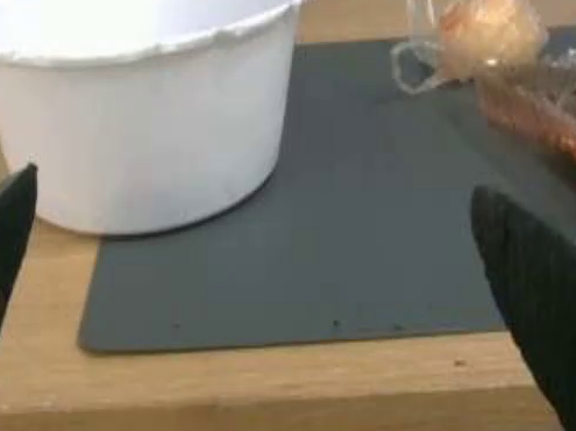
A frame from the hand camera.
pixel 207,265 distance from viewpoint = 307 millimetres
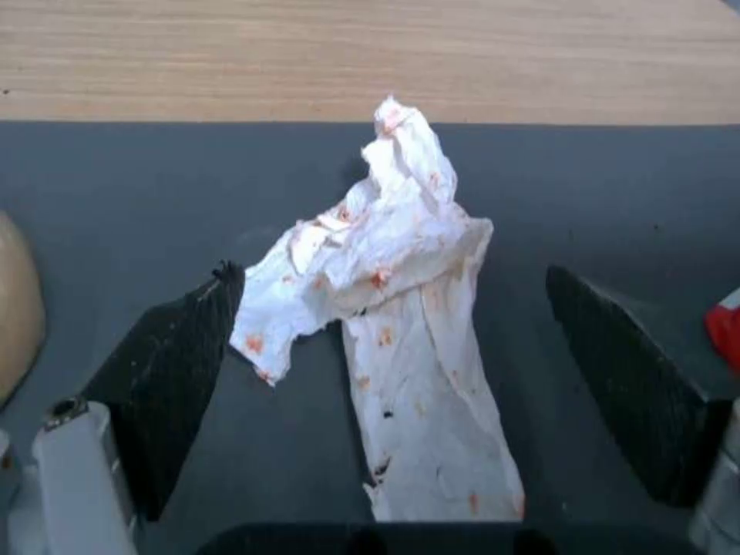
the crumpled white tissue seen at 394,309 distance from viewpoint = 125 millimetres
